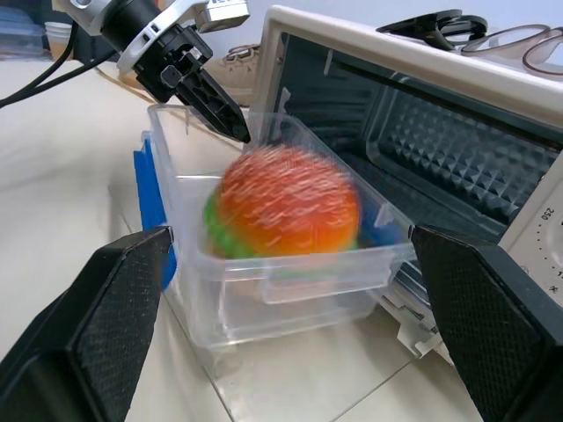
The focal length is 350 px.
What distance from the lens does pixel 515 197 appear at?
348 millimetres

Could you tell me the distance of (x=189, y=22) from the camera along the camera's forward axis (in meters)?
0.28

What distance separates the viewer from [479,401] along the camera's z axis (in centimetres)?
6.8

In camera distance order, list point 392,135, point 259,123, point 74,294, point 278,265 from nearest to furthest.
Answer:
point 74,294
point 278,265
point 259,123
point 392,135

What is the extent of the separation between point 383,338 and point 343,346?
32 mm

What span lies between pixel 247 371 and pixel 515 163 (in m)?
0.33

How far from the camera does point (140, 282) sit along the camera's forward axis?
0.259ft

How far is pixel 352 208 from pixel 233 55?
0.58m

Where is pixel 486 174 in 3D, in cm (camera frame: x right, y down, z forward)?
(22.7, -3.8, 37.3)

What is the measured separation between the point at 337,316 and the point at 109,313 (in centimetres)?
20.6

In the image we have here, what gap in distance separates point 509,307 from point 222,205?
16.4 cm

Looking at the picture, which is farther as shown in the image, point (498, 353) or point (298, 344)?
point (298, 344)

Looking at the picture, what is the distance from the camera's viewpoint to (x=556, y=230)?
0.571ft

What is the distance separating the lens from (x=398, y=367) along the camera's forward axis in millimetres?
232

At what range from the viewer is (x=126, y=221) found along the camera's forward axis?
0.32 metres

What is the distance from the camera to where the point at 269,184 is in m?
0.20

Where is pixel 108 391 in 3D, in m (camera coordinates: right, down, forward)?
(-0.031, 0.033, 0.063)

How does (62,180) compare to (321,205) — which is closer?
(321,205)

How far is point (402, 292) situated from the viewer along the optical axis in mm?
244

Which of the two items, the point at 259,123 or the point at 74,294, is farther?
the point at 259,123

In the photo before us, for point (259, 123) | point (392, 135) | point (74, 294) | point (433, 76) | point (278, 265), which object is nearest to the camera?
point (74, 294)

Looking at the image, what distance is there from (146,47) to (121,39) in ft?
0.10

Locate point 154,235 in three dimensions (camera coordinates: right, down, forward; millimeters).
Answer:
(-32, 7, 90)
